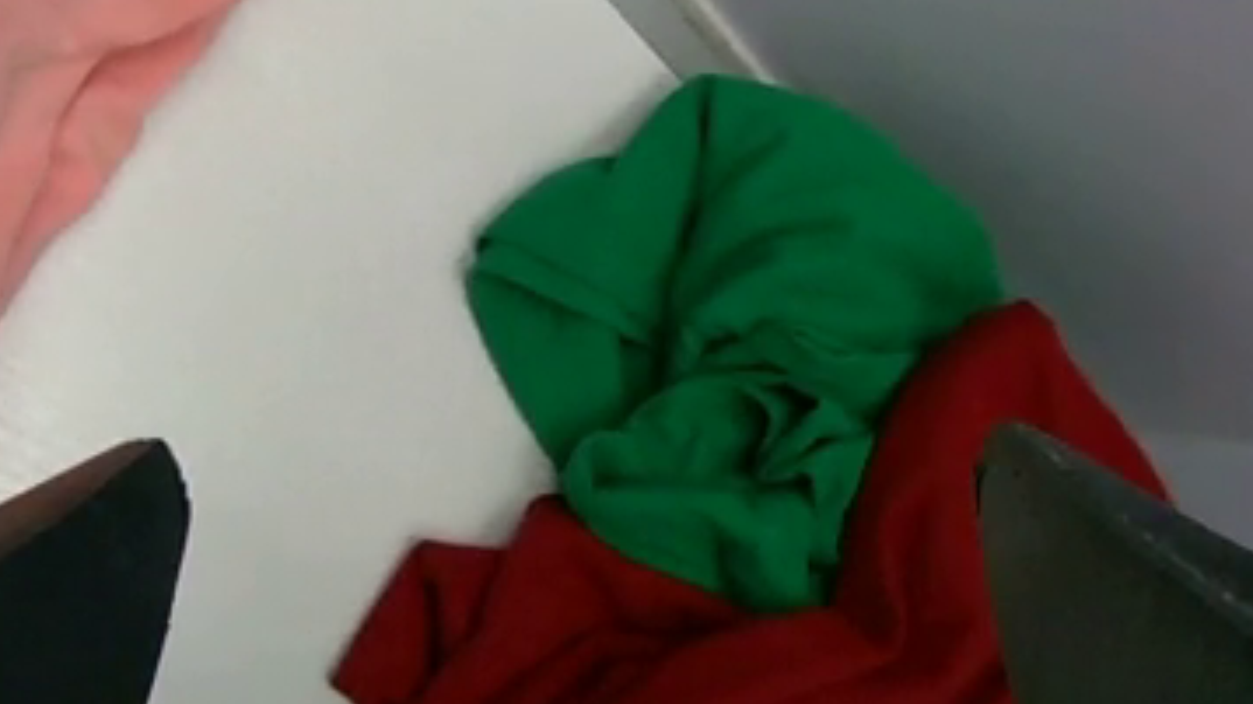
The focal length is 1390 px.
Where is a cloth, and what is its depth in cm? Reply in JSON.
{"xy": [708, 302], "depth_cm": 41.8}
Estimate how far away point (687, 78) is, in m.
0.48
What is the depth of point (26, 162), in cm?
29.9
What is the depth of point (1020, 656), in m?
0.14
